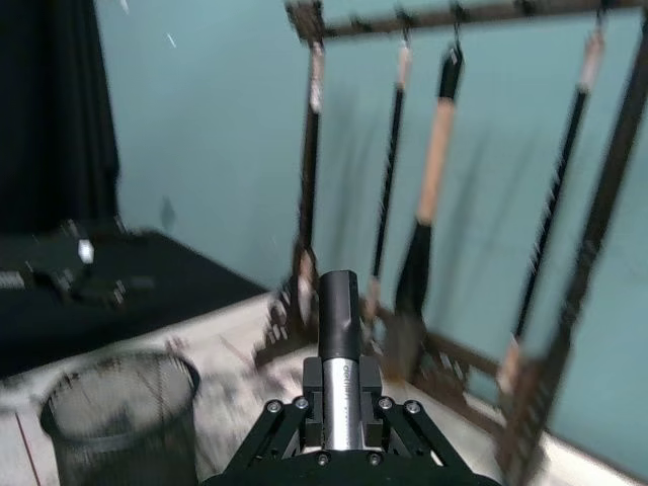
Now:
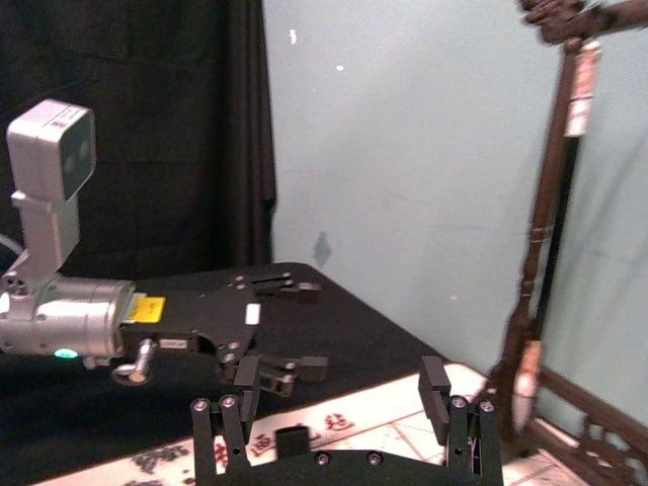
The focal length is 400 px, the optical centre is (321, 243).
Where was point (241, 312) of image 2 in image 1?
[74, 247]
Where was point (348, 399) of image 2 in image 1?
[185, 324]
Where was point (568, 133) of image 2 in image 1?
[313, 110]
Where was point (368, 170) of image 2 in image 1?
[203, 137]
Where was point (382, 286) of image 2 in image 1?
[220, 240]
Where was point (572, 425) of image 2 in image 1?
hidden
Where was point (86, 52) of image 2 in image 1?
out of view
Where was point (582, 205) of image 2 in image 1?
[349, 162]
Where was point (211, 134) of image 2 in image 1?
[36, 95]
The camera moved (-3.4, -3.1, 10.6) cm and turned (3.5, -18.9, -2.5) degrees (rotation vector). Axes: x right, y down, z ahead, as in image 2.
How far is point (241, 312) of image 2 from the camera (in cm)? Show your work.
Same point in image 1: (74, 247)
Lens distortion: small
With the camera's turn undone = (74, 247) rotated by (-3.5, 18.9, 2.5) degrees = (229, 263)
Disparity in y = 263 − 312 = -49 px
Pixels from centre = 263 − 243 = 20 px
Depth = (focal length × move down − pixels from centre × move ahead) ÷ disparity = (400 × (-3.1) − 20 × 10.6) ÷ (-49) = (-1240 − 212) ÷ (-49) = -1452 ÷ (-49) = 29.6 cm
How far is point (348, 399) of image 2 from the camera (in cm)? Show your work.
Same point in image 1: (185, 324)
Lens distortion: small
With the camera's turn undone = (185, 324) rotated by (-3.5, 18.9, 2.5) degrees = (317, 342)
Disparity in y = 342 − 399 = -57 px
Pixels from centre = 342 − 243 = 99 px
Depth = (focal length × move down − pixels from centre × move ahead) ÷ disparity = (400 × (-3.1) − 99 × 10.6) ÷ (-57) = (-1240 − 1049.4) ÷ (-57) = -2289.4 ÷ (-57) = 40.2 cm
